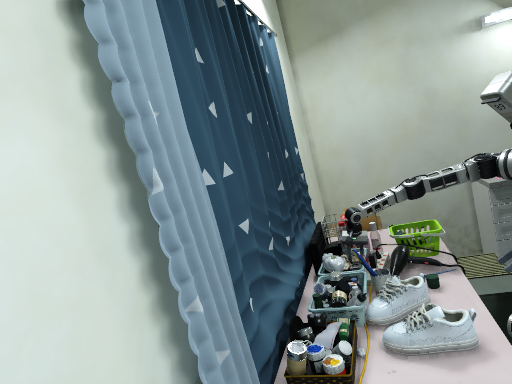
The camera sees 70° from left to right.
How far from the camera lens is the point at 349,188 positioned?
304.3 cm

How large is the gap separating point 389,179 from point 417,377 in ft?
7.127

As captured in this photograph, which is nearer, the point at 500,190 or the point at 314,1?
the point at 500,190

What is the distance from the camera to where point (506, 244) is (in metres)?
2.420

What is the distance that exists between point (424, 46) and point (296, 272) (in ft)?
6.963

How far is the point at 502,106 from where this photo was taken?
128.2 centimetres

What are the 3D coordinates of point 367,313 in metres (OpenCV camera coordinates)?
(0.384, 0.418, 1.247)

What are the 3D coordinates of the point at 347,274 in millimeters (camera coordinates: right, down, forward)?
(381, 343, 1508)

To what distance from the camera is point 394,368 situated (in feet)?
3.323

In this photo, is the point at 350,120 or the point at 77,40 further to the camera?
the point at 350,120

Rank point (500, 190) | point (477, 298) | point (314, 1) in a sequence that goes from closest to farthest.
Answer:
point (477, 298) → point (500, 190) → point (314, 1)

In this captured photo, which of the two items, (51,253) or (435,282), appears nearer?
(51,253)

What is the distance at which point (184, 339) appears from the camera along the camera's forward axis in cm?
77.7

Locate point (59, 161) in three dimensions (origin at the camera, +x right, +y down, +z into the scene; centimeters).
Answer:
(-30.2, -4.7, 55.8)

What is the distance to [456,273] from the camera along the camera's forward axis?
145.4 centimetres

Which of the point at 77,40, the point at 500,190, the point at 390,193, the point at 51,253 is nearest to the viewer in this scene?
the point at 51,253

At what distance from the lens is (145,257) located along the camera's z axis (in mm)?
708

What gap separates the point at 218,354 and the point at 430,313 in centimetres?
63.4

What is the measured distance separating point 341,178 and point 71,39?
2.630 meters

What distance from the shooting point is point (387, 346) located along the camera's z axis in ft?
3.553

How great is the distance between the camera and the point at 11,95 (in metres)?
0.502

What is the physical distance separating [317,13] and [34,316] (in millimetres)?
2946

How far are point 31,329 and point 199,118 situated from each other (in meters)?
0.650
